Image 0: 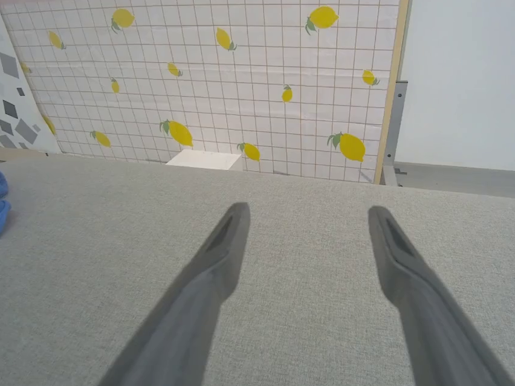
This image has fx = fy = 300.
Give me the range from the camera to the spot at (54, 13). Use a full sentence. The spot at (54, 13) lies at roughly 969 millimetres from the camera.
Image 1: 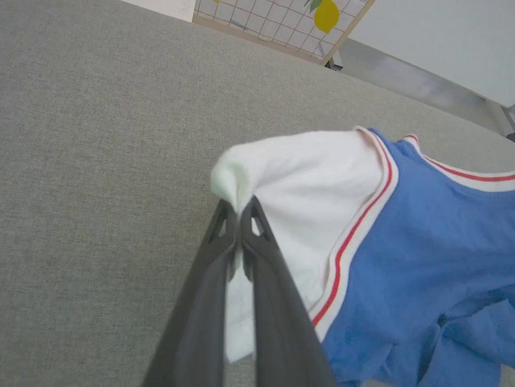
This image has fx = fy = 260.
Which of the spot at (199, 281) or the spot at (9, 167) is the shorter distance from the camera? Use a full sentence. In this photo, of the spot at (199, 281) and the spot at (9, 167), the one closer to the camera is the spot at (199, 281).
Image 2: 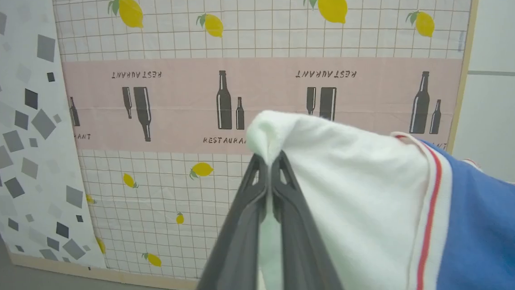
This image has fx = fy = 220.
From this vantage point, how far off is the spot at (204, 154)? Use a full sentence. The z-distance from the camera to the spot at (204, 154) is 727 millimetres.
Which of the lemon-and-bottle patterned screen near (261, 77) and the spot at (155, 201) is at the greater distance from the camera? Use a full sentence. Given the lemon-and-bottle patterned screen near (261, 77) and the spot at (155, 201), the farther one from the lens is the spot at (155, 201).
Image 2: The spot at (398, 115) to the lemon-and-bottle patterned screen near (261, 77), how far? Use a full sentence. The direct distance between the spot at (398, 115) and the lemon-and-bottle patterned screen near (261, 77) works out to 427 millimetres.
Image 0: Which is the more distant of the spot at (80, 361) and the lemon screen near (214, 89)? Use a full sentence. For the spot at (80, 361) versus the lemon screen near (214, 89), the deeper object is the lemon screen near (214, 89).
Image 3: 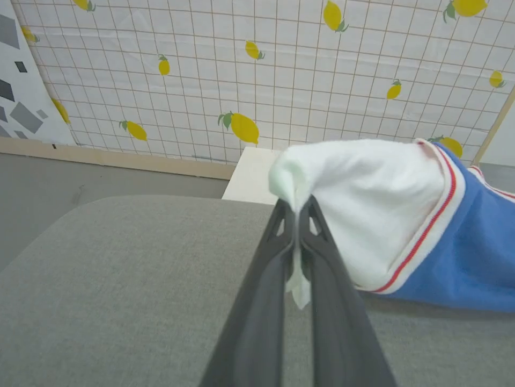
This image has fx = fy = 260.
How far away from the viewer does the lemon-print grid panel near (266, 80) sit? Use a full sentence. Measured from the camera, the lemon-print grid panel near (266, 80) is 652 millimetres away.
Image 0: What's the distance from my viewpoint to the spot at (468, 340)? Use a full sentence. As far as I can tell, the spot at (468, 340) is 56 millimetres from the camera.
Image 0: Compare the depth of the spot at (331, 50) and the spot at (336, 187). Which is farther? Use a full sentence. Of the pair the spot at (331, 50) and the spot at (336, 187), the one farther out is the spot at (331, 50).
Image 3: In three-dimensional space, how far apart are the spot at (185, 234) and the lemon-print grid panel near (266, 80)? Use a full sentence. The straight-line distance between the spot at (185, 234) and the lemon-print grid panel near (266, 80) is 514 millimetres.
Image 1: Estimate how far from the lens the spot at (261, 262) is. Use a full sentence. Seen from the camera, the spot at (261, 262) lies at a depth of 75 millimetres.
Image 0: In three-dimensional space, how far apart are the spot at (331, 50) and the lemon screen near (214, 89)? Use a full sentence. The 3D distance between the spot at (331, 50) and the lemon screen near (214, 89) comes to 377 millimetres.
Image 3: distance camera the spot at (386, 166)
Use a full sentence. As far as I can tell, the spot at (386, 166) is 119 millimetres from the camera.
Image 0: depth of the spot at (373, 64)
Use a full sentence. The spot at (373, 64) is at a depth of 749 millimetres.
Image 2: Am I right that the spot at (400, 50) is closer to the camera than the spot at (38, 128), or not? yes
